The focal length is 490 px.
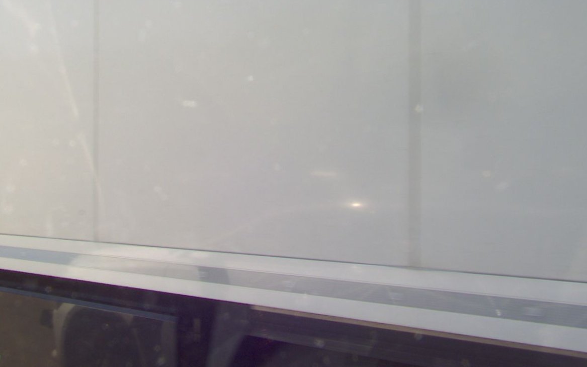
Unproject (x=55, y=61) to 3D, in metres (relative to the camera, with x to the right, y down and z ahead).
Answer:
(-1.03, -0.49, 1.93)

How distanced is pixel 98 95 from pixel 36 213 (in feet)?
1.88

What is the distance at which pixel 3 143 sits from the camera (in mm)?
2063

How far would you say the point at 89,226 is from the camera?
1.85 m

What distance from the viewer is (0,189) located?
207cm

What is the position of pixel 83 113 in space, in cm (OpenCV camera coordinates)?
(-89, -27, 188)

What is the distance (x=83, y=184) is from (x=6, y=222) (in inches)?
19.3

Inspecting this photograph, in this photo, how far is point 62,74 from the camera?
1.93 meters

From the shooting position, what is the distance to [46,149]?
1966 mm

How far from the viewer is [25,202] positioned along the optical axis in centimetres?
199

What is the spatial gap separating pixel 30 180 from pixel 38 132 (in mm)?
206

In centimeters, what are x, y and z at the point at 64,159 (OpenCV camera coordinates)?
(-99, -10, 192)

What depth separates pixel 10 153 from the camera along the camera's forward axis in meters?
2.06

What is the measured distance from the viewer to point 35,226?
1.95 meters

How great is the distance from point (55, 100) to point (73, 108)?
0.13 m

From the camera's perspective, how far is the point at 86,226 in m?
1.85

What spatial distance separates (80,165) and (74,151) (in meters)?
0.07

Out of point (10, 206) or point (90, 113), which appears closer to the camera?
point (90, 113)

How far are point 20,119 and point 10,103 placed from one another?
0.10m
